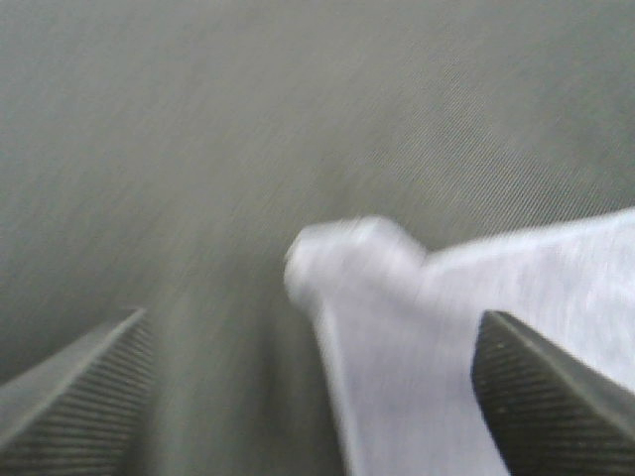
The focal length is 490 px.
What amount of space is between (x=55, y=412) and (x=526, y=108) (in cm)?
32.6

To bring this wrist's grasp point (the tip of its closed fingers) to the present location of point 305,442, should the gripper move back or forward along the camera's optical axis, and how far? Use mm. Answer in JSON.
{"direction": "forward", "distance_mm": 112}

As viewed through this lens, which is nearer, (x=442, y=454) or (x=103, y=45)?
(x=442, y=454)

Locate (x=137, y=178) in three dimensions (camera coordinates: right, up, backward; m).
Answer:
(-0.110, 0.023, -0.305)

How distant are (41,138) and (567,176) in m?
0.333

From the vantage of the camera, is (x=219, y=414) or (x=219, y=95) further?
(x=219, y=95)

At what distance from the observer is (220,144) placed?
319mm

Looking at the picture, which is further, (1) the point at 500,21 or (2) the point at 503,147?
(1) the point at 500,21

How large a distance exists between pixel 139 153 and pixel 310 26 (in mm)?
161

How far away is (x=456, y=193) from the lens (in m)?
0.296

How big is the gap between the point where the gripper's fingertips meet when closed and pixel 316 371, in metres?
0.135

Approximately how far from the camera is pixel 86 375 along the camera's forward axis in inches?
3.45

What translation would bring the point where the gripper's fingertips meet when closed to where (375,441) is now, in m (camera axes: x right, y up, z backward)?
(0.028, -0.075, -0.112)

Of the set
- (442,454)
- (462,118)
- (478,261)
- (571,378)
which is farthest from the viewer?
(462,118)

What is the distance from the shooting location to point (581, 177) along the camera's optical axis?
300mm

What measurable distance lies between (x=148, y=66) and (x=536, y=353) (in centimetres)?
33.3

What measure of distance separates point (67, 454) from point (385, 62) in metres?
0.323

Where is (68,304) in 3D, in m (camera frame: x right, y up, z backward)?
(-0.133, -0.048, -0.267)

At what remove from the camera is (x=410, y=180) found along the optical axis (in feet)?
0.991

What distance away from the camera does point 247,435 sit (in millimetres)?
235

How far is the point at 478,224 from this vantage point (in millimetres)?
285

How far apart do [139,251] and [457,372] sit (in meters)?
0.185

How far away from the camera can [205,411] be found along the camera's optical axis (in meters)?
0.241

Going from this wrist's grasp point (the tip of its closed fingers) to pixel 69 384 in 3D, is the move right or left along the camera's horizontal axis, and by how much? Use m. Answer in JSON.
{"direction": "left", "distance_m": 0.041}

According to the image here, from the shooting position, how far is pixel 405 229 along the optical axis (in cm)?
28.6

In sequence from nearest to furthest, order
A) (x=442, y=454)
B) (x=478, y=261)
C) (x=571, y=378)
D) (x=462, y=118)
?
(x=571, y=378) < (x=442, y=454) < (x=478, y=261) < (x=462, y=118)

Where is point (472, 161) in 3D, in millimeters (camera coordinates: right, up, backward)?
(99, 35, -309)
